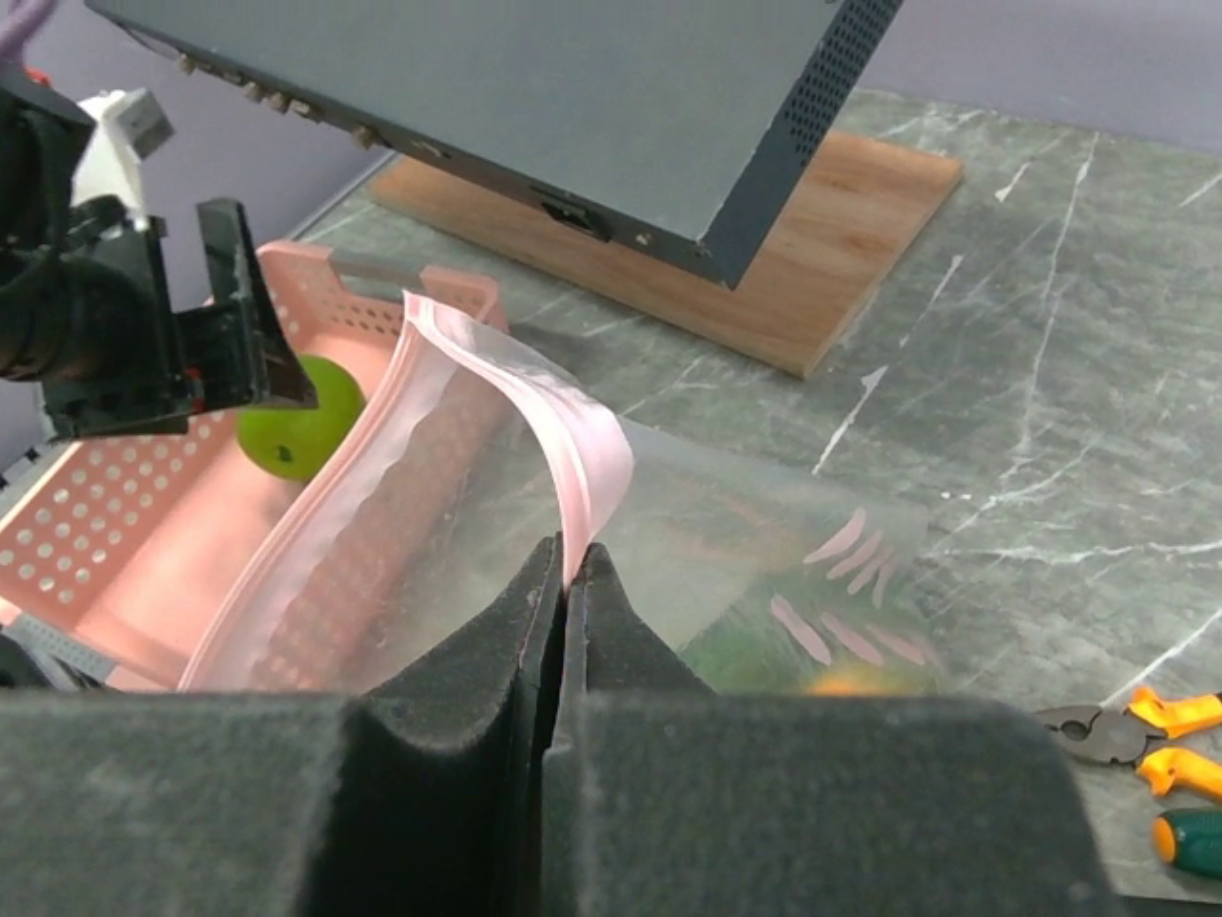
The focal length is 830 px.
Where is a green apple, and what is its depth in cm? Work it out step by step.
Pixel: (287, 438)
Opposite edges: (258, 463), (348, 373)
Apparent span = sqrt((348 - 258)^2 + (463 - 373)^2) = 127 px
Actual span ≈ 7.8 cm
Depth = focal length * actual span / apparent span = 830 * 7.8 / 127 = 51.0 cm
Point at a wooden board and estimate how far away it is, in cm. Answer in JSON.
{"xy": [871, 191], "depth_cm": 59.8}
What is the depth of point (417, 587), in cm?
48.8
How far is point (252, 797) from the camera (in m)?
0.031
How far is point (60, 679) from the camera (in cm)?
49.5
